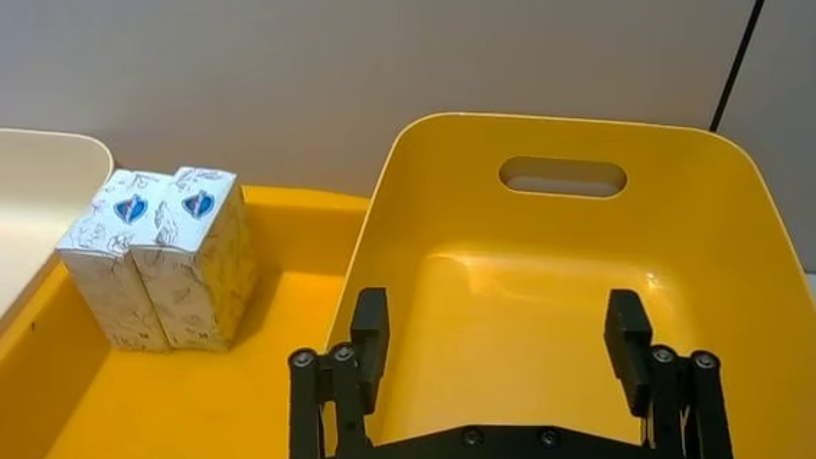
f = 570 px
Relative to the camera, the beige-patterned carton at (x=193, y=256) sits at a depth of 28 centimeters.
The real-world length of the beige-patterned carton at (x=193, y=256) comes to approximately 11 centimeters.
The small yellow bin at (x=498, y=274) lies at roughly 40 centimeters from the camera.
